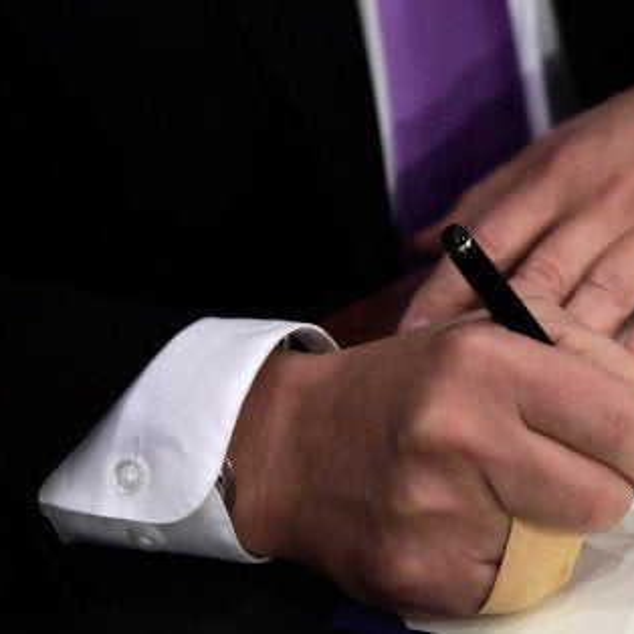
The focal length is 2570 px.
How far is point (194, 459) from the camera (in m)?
0.78
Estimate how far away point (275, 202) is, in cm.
96.8
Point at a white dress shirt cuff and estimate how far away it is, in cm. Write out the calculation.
Location: (168, 445)
Endpoints: (93, 542), (265, 322)
Span in the image = sqrt((265 - 93)^2 + (542 - 322)^2) = 279 px
Real span ≈ 8.5 cm
Depth = focal length * real span / span in the image = 2570 * 8.5 / 279 = 78.3 cm
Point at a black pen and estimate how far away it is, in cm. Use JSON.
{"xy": [525, 326], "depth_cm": 75.9}
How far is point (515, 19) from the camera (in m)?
1.03
